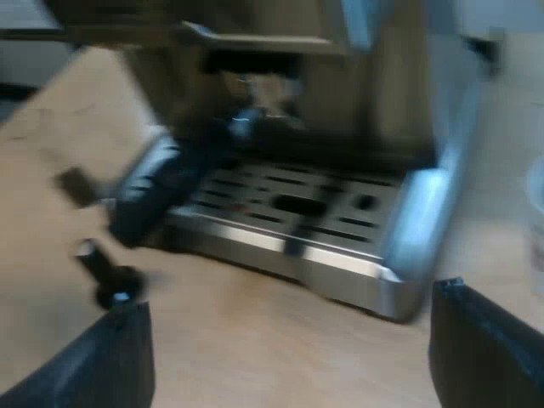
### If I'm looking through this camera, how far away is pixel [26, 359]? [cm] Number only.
49

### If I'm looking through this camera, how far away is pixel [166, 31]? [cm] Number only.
33

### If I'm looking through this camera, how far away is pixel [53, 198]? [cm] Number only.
65

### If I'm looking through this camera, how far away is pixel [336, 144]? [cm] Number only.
49

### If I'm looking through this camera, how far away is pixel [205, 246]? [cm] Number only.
48

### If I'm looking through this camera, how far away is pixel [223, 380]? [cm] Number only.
42

